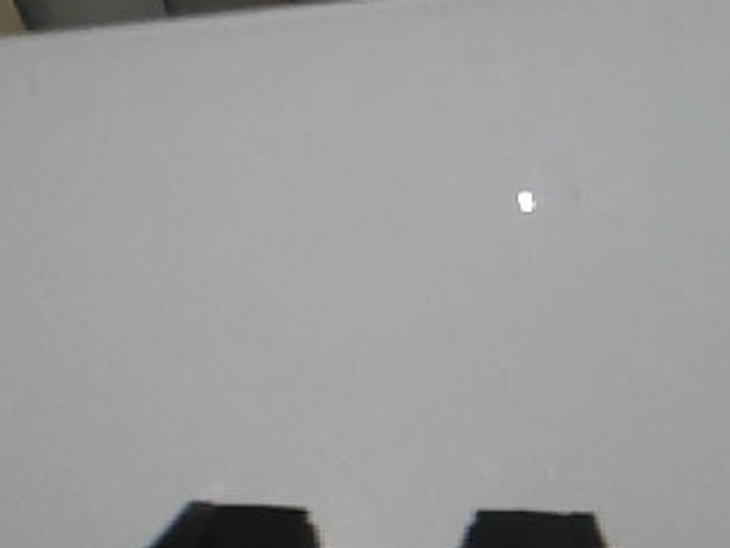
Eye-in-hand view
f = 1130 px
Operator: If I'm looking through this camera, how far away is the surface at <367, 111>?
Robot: Approximately 71 centimeters.
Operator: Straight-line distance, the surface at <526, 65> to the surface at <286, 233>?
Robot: Close to 21 centimeters.
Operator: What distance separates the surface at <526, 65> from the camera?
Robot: Maybe 73 centimeters.
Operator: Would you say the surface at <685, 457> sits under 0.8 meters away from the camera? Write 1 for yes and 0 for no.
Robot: 1
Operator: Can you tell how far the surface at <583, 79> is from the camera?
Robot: Around 71 centimeters.
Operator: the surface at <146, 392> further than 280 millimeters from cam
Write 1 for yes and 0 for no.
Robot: 1
